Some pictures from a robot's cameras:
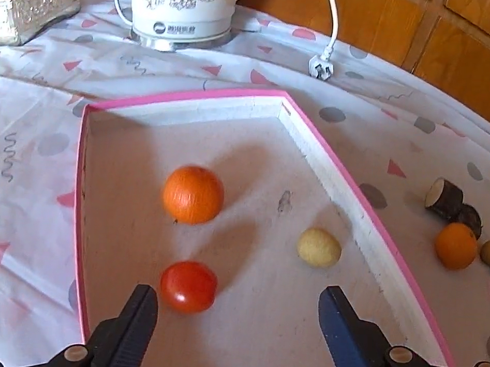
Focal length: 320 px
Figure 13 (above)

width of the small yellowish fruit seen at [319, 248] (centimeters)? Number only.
2.9
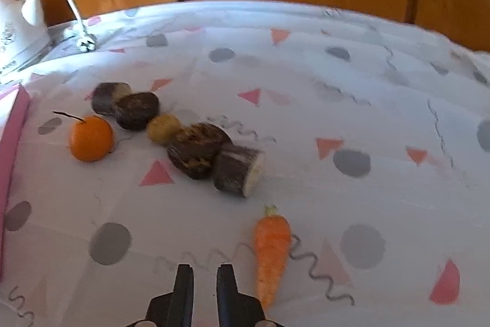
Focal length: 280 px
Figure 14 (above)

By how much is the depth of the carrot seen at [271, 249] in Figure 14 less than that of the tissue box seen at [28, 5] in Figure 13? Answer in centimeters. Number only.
18.9
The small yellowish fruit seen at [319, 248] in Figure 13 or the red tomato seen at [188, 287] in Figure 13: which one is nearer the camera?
red tomato
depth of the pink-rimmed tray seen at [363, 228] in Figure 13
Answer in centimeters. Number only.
21.1
